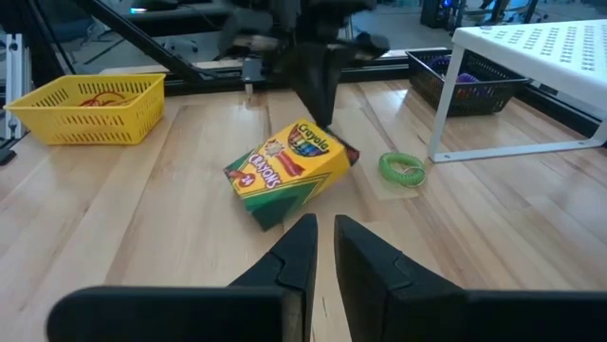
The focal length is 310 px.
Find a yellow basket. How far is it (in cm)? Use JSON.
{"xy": [64, 123], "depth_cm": 36.2}
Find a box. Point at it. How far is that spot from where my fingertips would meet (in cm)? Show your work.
Where the fingertips would meet: at (330, 225), depth ≈ 10.9 cm
Box: at (302, 160), depth ≈ 27.0 cm
Forward = object depth - fingertip depth = 27.0 - 10.9 = 16.1 cm
Right of the fingertips ≈ -0.9 cm
Down from the fingertips ≈ -3.0 cm
Straight-line distance = sqrt(forward^2 + right^2 + down^2) = sqrt(16.1^2 + (-0.9)^2 + (-3.0)^2) = 16.4 cm
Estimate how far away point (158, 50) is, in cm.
48.1
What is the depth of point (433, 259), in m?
0.237
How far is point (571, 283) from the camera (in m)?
0.218
